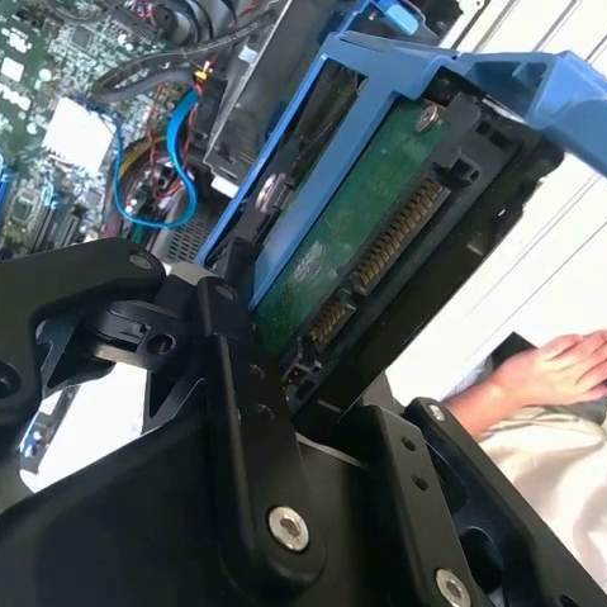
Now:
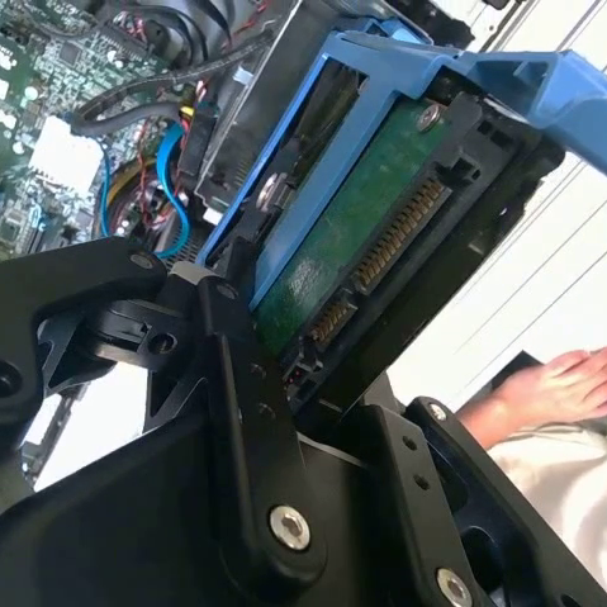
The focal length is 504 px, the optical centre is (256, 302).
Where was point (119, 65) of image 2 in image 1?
[129, 48]
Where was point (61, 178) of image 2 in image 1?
[72, 157]
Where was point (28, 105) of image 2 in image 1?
[42, 87]
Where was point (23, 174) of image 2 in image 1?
[36, 154]
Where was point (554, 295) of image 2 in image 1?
[546, 275]
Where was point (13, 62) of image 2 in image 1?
[28, 45]
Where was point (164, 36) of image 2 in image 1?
[171, 20]
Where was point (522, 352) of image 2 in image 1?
[513, 334]
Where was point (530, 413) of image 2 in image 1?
[524, 395]
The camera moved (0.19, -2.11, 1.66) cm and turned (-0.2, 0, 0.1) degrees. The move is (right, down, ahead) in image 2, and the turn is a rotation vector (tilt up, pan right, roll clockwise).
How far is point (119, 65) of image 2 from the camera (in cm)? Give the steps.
In image 1: (129, 48)
Lens distortion: small
Without the rotation = (129, 48) rotated by (0.2, 0, -0.1) degrees = (128, 46)
Disparity in y = 46 - 65 = -19 px
Pixels from centre = 46 - 302 = -256 px
Depth = (focal length × move down - pixels from centre × move ahead) / disparity = (504 × (-2.11) - (-256) × 1.66) / (-19) = (-1063.44 - (-424.96)) / (-19) = -638.48 / (-19) = 33.6 cm
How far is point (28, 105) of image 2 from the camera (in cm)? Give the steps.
In image 1: (42, 87)
Lens distortion: small
Without the rotation = (42, 87) rotated by (0.2, 0, -0.1) degrees = (41, 85)
Disparity in y = 85 - 105 = -20 px
Pixels from centre = 85 - 302 = -217 px
Depth = (focal length × move down - pixels from centre × move ahead) / disparity = (504 × (-2.11) - (-217) × 1.66) / (-20) = (-1063.44 - (-360.22)) / (-20) = -703.22 / (-20) = 35.2 cm
